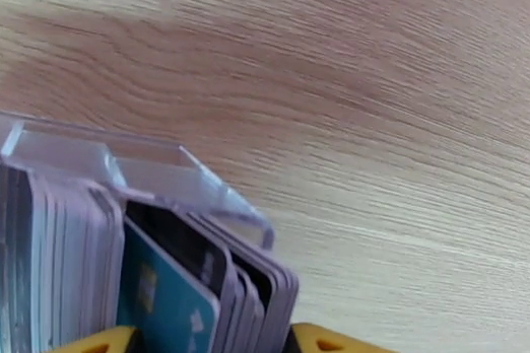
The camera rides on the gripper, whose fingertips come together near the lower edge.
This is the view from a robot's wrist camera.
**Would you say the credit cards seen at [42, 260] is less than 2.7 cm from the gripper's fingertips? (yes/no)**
No.

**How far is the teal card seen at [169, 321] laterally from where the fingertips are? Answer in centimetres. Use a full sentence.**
Lining my fingers up with the teal card seen at [169, 321] takes a sideways move of 1.0 cm left.

